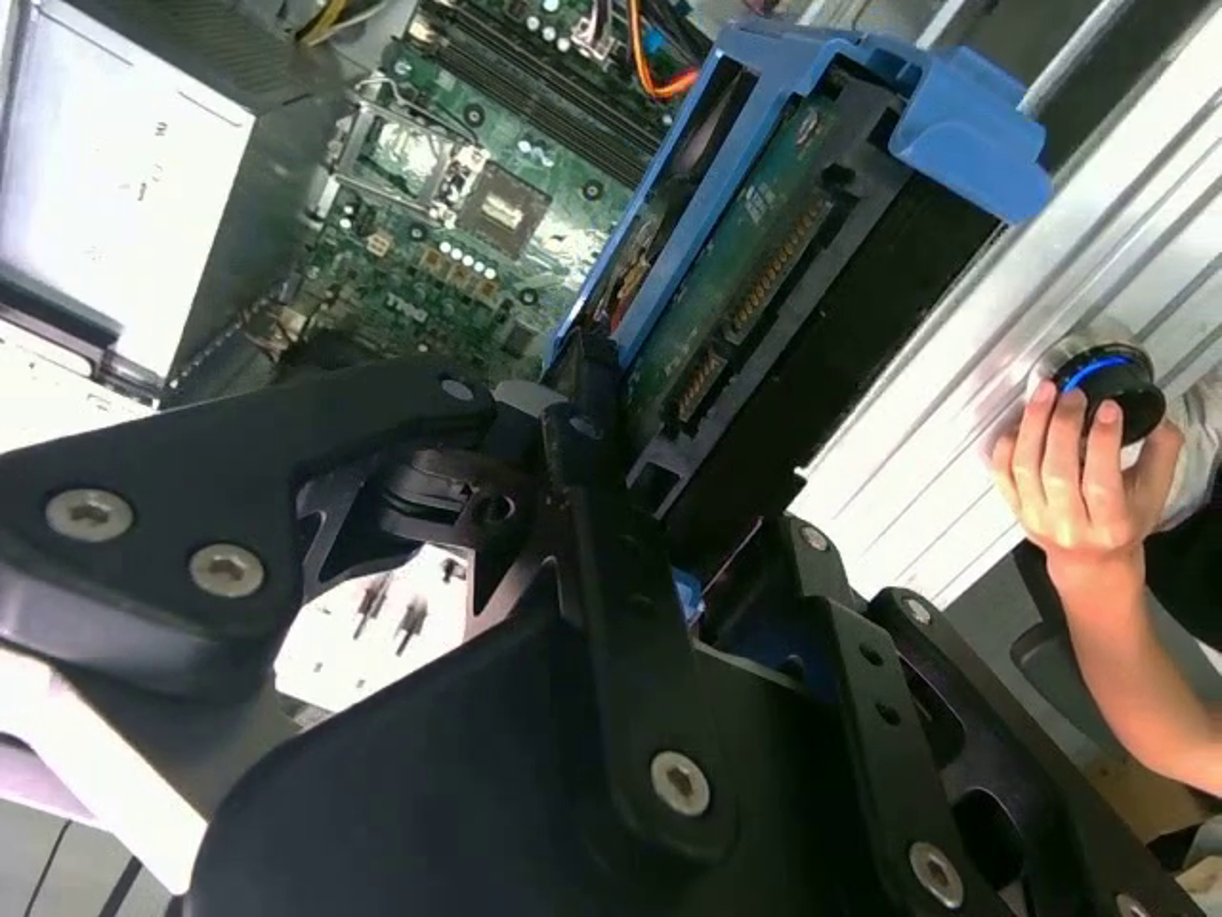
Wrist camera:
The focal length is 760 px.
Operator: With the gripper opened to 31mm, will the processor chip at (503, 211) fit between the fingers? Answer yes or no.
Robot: no
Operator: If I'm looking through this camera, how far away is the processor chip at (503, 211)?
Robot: The depth is 43.2cm.
